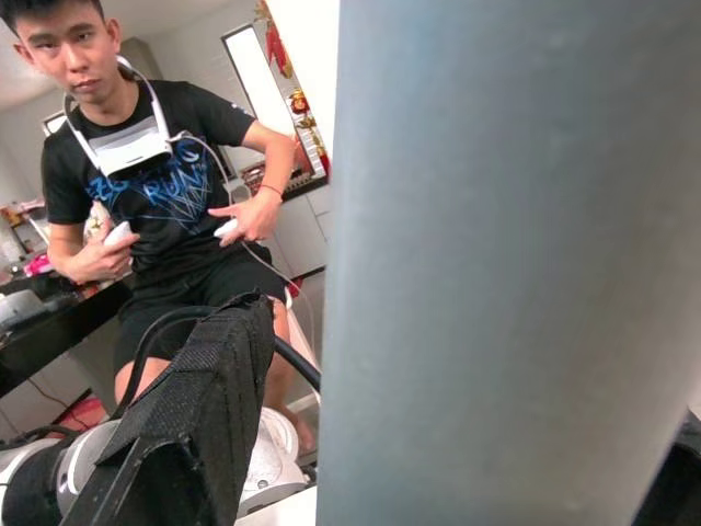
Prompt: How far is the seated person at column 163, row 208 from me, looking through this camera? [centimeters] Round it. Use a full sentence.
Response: The camera is separated from the seated person at column 163, row 208 by 112 cm.

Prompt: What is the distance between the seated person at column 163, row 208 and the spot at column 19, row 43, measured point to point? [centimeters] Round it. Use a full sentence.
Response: As the crow flies, the seated person at column 163, row 208 to the spot at column 19, row 43 is 43 cm.

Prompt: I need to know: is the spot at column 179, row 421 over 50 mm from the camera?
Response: Yes.

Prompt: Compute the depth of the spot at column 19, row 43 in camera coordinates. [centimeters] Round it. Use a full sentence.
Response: Seen from the camera, the spot at column 19, row 43 lies at a depth of 89 cm.

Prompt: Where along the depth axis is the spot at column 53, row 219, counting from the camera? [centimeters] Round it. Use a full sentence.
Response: The estimated depth of the spot at column 53, row 219 from the camera is 113 cm.

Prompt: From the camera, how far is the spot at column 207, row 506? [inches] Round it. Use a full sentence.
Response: The spot at column 207, row 506 sits 3 in from the camera.

